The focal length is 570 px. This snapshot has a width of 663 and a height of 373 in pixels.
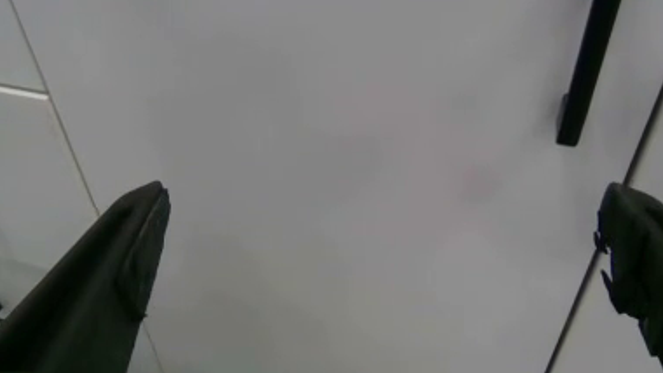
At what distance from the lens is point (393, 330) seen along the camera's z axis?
45.5 cm

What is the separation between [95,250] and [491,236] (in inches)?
11.88

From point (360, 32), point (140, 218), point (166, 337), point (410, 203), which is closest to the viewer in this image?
point (140, 218)

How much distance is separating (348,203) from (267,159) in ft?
0.198

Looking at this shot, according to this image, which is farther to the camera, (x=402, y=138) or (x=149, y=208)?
(x=402, y=138)

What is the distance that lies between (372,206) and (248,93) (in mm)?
108

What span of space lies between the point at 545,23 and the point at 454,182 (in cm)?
10.9

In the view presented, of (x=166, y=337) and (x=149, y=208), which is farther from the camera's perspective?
(x=166, y=337)

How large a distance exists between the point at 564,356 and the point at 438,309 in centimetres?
10.2

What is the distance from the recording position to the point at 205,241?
1.472 feet

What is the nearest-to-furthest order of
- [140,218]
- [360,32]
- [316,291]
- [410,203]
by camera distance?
[140,218], [360,32], [410,203], [316,291]

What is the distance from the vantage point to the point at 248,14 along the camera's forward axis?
1.023 ft

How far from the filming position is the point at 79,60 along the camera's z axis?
366 mm

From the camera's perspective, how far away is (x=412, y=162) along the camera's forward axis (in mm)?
343

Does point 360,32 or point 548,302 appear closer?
point 360,32

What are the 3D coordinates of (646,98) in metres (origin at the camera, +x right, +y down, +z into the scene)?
(0.156, -0.044, 0.276)

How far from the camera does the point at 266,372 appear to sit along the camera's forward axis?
556 mm

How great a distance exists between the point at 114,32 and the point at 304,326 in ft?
0.910

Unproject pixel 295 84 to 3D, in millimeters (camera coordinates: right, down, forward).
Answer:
(-21, -59, 331)

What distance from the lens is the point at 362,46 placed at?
0.997 ft

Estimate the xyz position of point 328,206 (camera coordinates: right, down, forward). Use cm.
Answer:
(-0.2, 1.4, 38.7)

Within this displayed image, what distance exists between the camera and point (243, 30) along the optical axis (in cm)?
31.9

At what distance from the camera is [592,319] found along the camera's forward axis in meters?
0.383
